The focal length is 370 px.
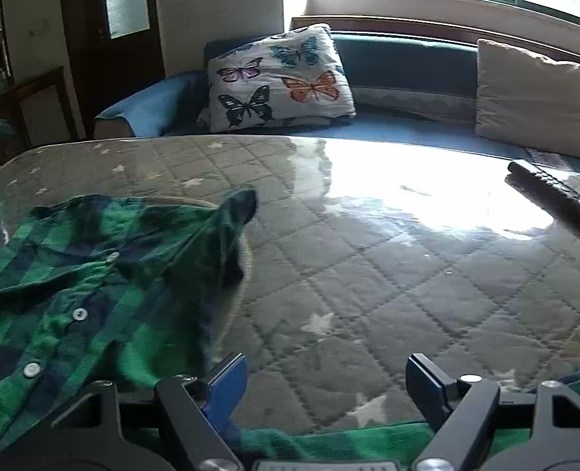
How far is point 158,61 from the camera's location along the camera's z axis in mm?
2032

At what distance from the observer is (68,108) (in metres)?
2.366

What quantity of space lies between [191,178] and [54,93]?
2.730 meters

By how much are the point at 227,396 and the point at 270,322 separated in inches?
5.71

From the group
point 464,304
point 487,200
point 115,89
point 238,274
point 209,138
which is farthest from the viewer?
point 115,89

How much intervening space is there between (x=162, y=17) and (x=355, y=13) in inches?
46.59

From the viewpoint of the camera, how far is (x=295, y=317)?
24.8 centimetres

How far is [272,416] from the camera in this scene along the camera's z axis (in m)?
0.187

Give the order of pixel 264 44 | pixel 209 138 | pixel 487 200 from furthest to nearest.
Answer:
pixel 264 44 → pixel 209 138 → pixel 487 200

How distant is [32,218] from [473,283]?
50.3 centimetres

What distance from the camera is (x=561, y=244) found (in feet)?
0.959

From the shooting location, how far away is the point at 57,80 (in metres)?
2.214

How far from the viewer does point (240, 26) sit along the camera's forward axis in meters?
1.767

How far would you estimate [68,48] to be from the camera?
208.3 centimetres

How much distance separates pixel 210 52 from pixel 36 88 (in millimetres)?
1467

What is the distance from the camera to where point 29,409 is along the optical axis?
0.581ft

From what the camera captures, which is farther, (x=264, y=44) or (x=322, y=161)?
(x=264, y=44)

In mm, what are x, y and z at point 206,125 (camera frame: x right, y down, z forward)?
(-381, -496, 1581)

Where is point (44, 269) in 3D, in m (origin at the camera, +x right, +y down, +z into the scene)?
(-0.243, 0.026, 0.305)

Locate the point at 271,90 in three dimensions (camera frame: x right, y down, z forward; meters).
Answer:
(-0.088, -0.611, 1.467)

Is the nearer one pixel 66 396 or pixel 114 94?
pixel 66 396

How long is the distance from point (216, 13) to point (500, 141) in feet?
5.205

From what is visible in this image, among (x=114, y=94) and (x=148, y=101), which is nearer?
(x=148, y=101)
